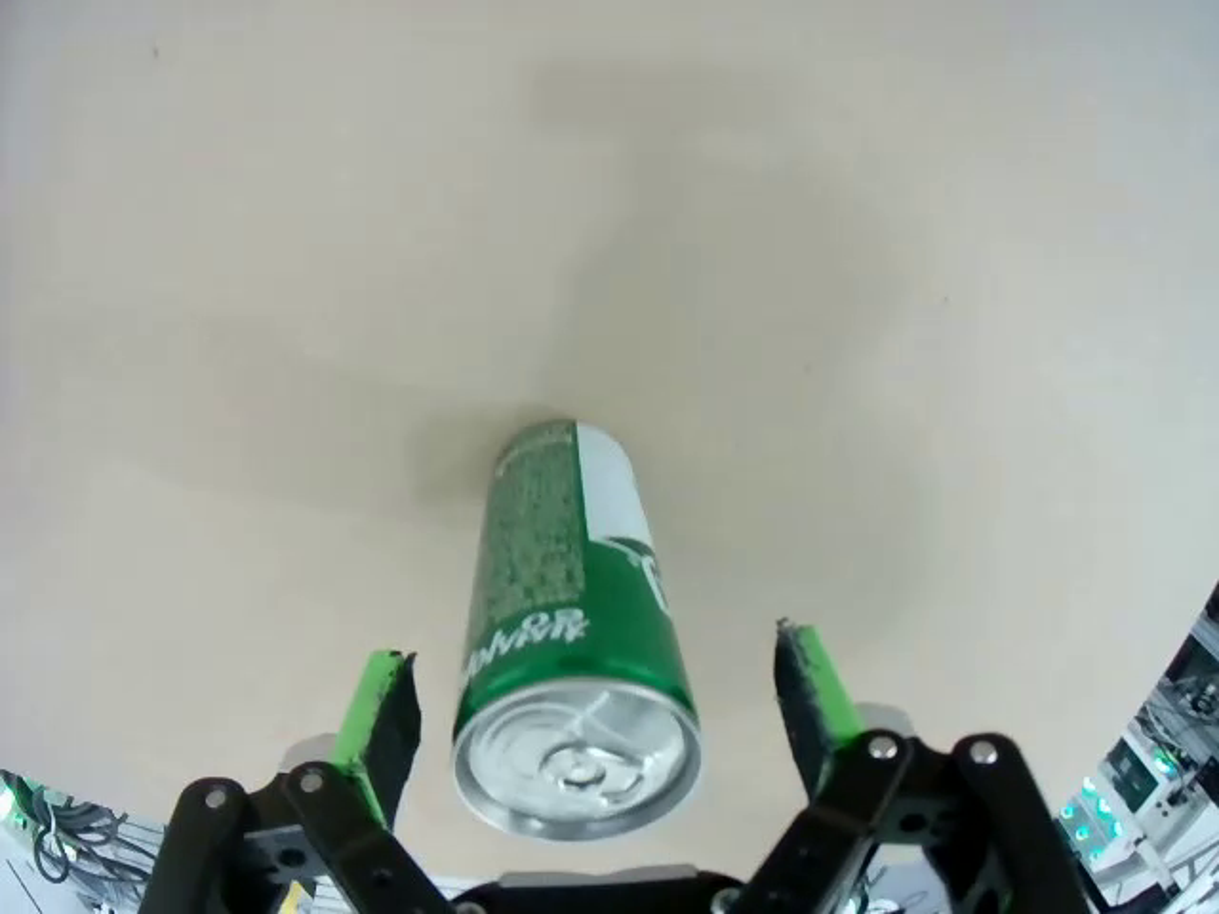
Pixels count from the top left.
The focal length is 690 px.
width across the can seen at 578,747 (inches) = 1.7
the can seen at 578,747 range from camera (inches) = 4.6
